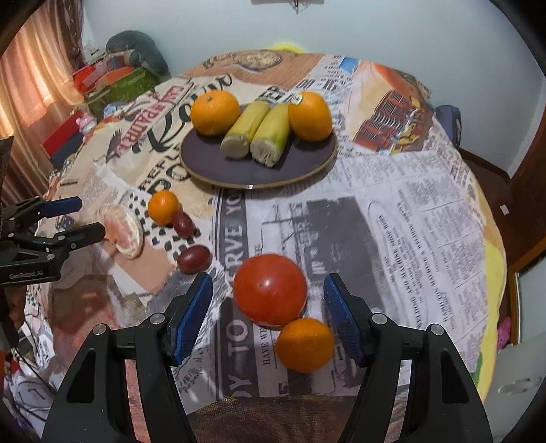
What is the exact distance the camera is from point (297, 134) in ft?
0.753

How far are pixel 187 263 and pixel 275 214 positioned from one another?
0.295 ft

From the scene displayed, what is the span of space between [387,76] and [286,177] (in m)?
0.430

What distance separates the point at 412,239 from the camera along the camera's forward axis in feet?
0.549

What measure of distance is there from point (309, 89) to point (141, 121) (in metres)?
0.339

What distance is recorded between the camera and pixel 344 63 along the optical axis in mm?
404

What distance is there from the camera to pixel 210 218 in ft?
0.633

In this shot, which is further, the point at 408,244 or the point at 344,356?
the point at 408,244

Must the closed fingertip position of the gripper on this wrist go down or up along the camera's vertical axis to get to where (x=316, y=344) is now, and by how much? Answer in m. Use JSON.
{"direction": "down", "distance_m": 0.034}

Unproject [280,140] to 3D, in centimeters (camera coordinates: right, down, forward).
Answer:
(1.5, -9.1, 21.3)

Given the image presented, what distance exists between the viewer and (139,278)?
15.6cm

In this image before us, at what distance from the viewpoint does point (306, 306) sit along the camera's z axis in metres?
0.147

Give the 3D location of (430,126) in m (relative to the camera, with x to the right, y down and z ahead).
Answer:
(0.324, -0.195, 0.288)

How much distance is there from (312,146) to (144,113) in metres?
0.337

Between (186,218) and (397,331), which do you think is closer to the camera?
(397,331)

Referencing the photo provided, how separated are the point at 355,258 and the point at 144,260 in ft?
0.615

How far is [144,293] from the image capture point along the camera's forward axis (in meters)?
0.147

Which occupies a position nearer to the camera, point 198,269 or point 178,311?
point 178,311

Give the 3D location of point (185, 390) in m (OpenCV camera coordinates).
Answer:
(-0.055, 0.112, 0.103)

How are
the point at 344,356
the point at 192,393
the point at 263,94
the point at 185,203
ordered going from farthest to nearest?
the point at 263,94 → the point at 185,203 → the point at 344,356 → the point at 192,393

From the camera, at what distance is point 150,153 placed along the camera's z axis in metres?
0.279

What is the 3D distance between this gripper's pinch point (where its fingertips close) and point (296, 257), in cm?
4.8

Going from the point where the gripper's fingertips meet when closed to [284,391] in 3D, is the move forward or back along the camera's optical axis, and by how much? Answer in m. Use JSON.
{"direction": "back", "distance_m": 0.018}

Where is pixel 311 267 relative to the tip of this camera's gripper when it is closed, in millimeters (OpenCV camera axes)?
(34, -3, 36)

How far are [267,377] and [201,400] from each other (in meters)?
0.049

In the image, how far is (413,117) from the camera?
11.64 inches

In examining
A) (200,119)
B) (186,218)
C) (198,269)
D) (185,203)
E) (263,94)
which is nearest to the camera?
(198,269)
